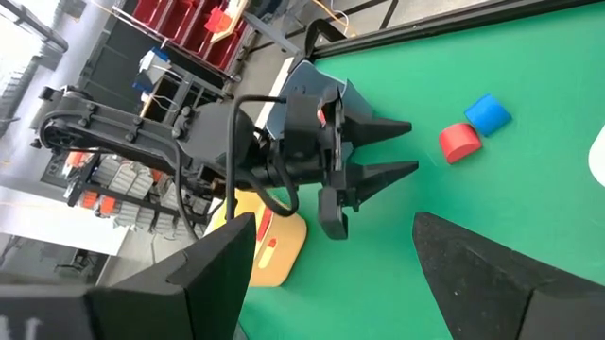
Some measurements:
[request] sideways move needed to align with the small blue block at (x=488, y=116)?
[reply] 6.9 in to the right
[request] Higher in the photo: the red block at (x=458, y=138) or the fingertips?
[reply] the red block at (x=458, y=138)
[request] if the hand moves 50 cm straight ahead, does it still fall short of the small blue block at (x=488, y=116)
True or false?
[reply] false
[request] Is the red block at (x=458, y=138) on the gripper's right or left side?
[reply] right
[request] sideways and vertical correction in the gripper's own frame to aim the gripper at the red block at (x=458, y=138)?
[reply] 6.0 in to the right, 1.0 in down
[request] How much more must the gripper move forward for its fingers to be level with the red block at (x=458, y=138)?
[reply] about 8.4 in
